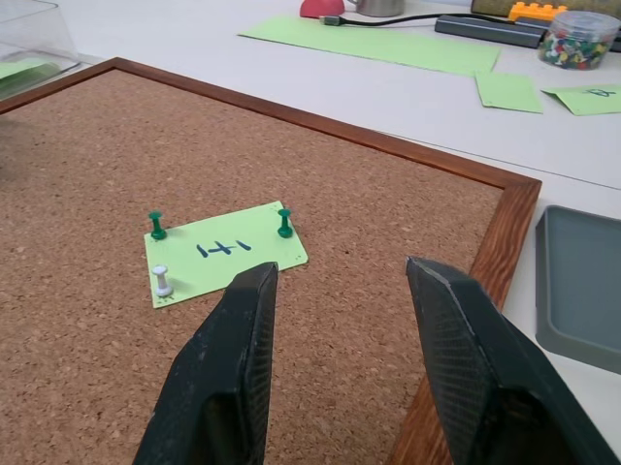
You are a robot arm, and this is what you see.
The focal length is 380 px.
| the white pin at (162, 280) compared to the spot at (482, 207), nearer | The white pin at (162, 280). |
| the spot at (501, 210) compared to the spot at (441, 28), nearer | The spot at (501, 210). |
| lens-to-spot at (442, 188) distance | 22.8 cm. |
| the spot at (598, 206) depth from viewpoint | 23.6 cm. |
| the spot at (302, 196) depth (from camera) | 22.3 cm. |
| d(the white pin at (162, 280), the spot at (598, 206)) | 25.6 cm. |
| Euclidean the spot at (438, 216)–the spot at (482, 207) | 2.8 cm. |
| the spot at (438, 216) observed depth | 21.0 cm. |
